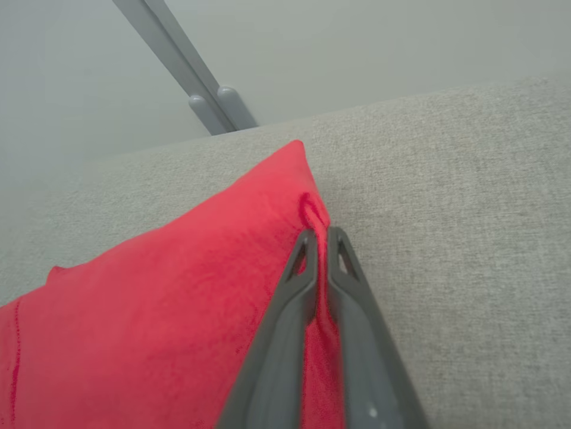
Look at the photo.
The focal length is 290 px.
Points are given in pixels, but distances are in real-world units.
- distance the point at (394,68) to the point at (95,79): 0.555m.
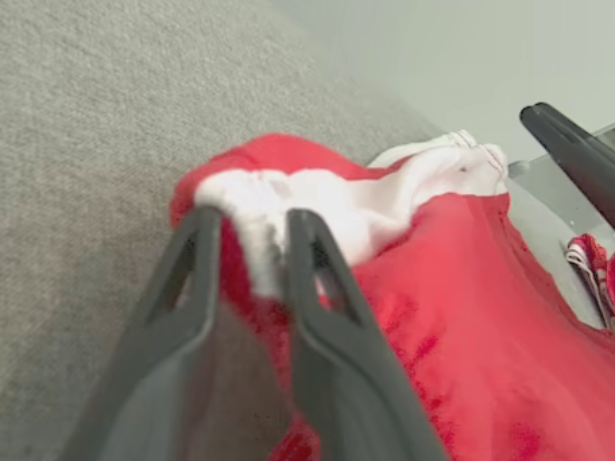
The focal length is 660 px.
- distance the point at (362,147) to the point at (358,458): 0.223m.
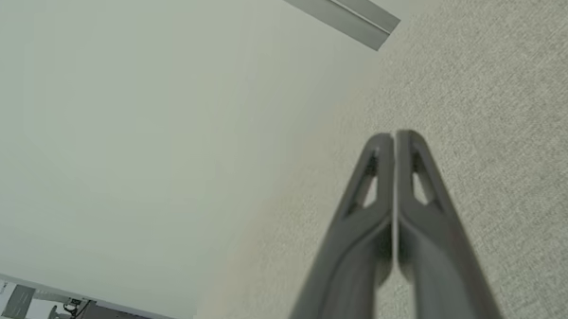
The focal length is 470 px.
- distance the point at (358,118) to the point at (514,70): 0.193m.
